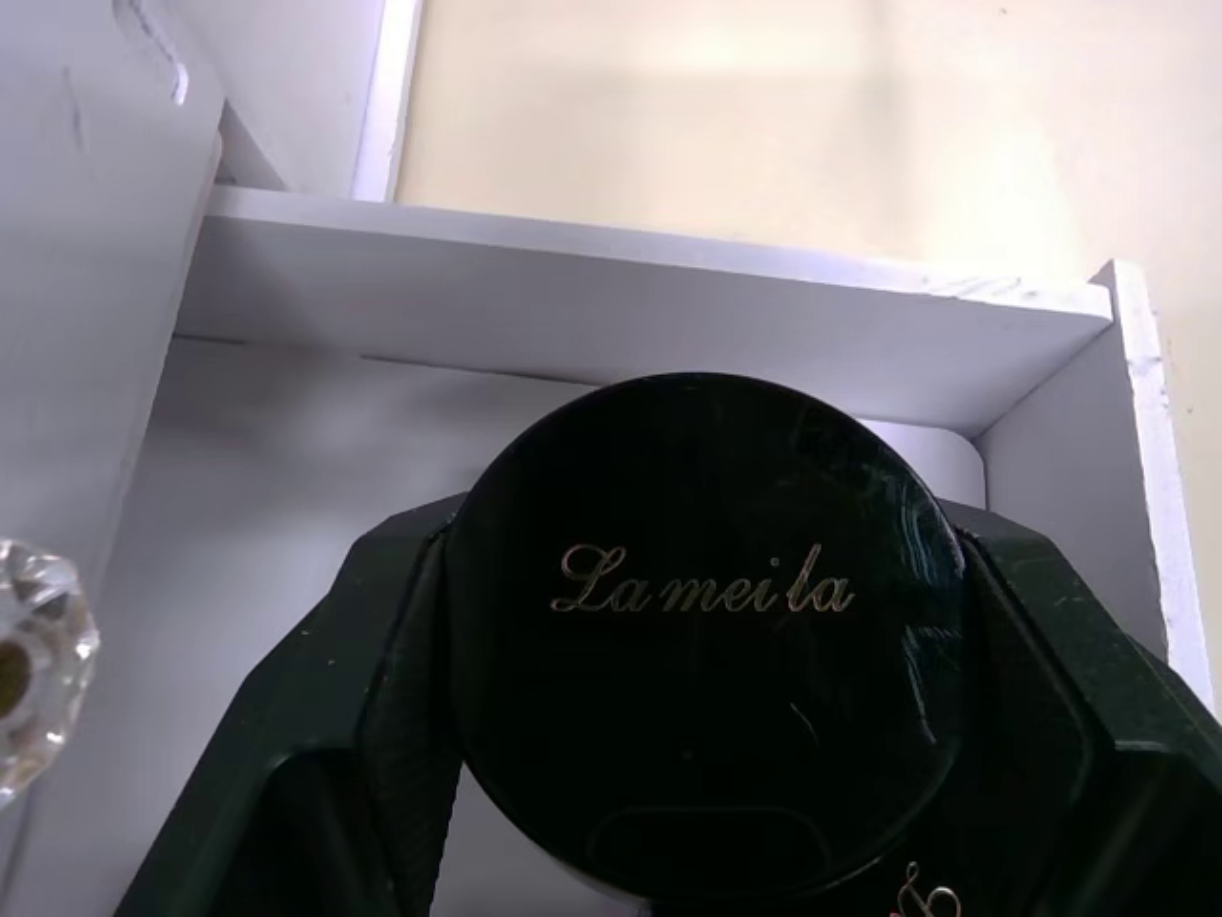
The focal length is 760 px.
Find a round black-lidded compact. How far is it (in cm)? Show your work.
Position in the image: (707, 577)
Endpoints: (451, 639), (961, 639)
Size in the image = 961 − 451 = 510 px
Physical size ≈ 4.7 cm
Depth = focal length × physical size ÷ size in the image = 760 × 4.7 ÷ 510 = 7.0 cm
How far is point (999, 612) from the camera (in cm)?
6.8
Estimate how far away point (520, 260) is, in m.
0.099
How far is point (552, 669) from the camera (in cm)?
6.8
